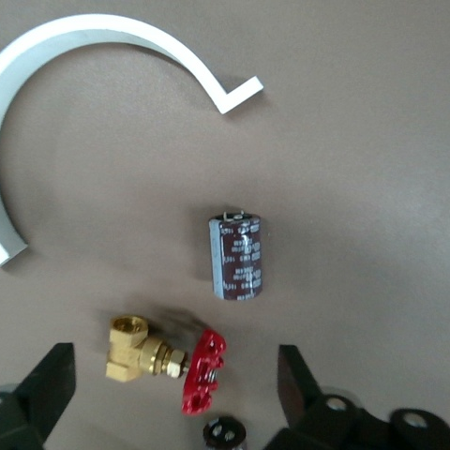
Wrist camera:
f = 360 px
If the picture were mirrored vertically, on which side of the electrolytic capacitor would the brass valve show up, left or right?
Left
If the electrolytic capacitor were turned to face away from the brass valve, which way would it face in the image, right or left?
Right
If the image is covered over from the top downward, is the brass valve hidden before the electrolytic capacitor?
No
